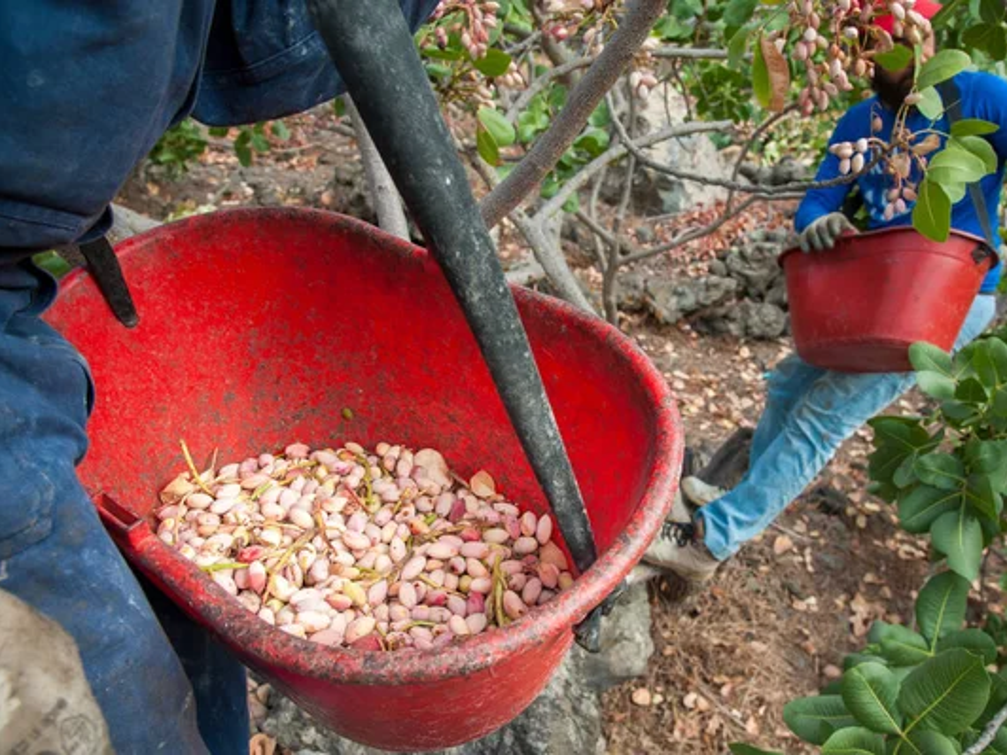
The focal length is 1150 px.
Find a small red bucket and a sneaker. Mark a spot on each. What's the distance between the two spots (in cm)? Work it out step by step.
Small red bucket: pixel (883, 296), depth ≈ 194.4 cm
Sneaker: pixel (682, 553), depth ≈ 234.3 cm
Gap across the image ≈ 57.8 cm
Depth gap = 234.3 − 194.4 = 39.9 cm
Straight-line distance = √(gap across the image² + depth gap²) = √(57.8² + 39.9²) = 70.2 cm
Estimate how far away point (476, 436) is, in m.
1.714
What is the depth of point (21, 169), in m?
1.108
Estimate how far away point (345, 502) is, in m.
1.687
